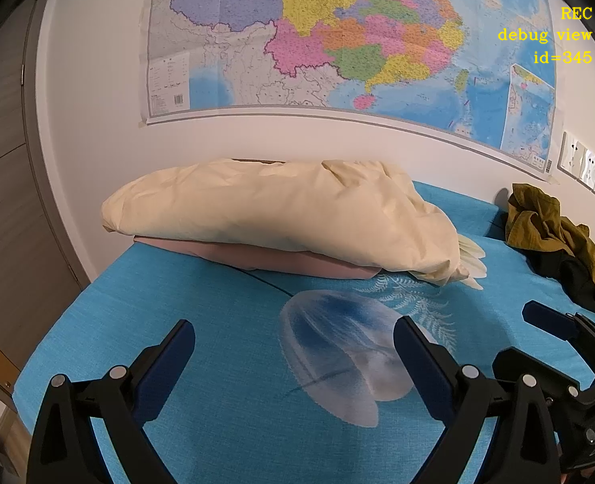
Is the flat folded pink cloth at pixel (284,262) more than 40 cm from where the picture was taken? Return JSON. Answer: {"result": false}
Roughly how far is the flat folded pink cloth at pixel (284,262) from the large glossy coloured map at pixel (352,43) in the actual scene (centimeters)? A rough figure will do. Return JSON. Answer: {"result_cm": 37}
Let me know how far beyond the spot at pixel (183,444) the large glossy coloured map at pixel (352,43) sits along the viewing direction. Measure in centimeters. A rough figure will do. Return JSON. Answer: {"result_cm": 20}
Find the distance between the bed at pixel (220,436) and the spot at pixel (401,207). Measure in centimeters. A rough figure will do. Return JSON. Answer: {"result_cm": 25}
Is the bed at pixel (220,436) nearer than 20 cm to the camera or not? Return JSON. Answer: {"result": true}
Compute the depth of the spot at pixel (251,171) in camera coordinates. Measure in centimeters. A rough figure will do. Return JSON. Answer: {"result_cm": 30}
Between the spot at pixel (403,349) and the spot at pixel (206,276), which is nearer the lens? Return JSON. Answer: {"result": "spot at pixel (403,349)"}
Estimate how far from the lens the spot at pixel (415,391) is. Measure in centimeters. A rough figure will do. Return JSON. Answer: {"result_cm": 14}
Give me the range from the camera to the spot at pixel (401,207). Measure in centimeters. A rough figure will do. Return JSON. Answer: {"result_cm": 24}
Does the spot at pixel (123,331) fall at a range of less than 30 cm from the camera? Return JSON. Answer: {"result": true}
